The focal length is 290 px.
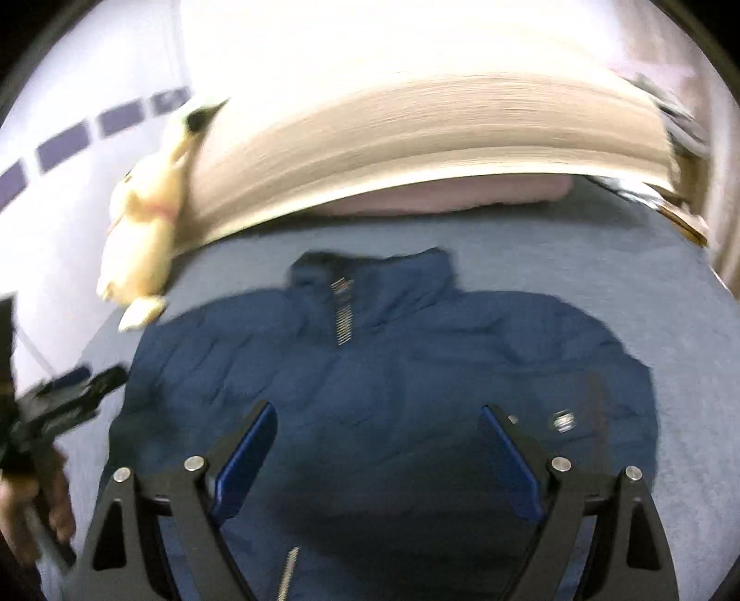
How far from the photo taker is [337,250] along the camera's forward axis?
393 millimetres

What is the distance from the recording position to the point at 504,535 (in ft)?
0.344

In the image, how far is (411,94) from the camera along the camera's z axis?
281 mm

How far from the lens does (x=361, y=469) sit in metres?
0.147

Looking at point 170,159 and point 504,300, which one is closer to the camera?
point 504,300

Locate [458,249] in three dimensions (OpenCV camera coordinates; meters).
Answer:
(0.111, -0.100, 0.355)

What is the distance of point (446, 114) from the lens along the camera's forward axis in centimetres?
28.8

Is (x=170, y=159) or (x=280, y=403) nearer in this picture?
(x=280, y=403)

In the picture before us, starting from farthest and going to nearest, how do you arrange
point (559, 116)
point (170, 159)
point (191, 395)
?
point (170, 159)
point (559, 116)
point (191, 395)

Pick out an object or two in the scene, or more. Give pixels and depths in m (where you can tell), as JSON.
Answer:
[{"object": "pinkish pillow", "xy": [463, 194], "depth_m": 0.401}, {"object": "navy puffer jacket", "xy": [393, 370], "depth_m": 0.197}, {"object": "grey-blue bed", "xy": [625, 268]}]

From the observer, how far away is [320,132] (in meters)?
0.332

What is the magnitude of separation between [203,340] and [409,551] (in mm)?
257

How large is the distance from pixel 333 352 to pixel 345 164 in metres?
0.292

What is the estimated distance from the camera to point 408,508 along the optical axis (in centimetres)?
12.8

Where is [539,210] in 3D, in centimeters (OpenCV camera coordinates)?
(30.4, -21.1, 42.6)

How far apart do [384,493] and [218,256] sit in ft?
1.605

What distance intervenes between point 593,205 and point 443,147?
0.397 meters

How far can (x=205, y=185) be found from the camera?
1.350ft
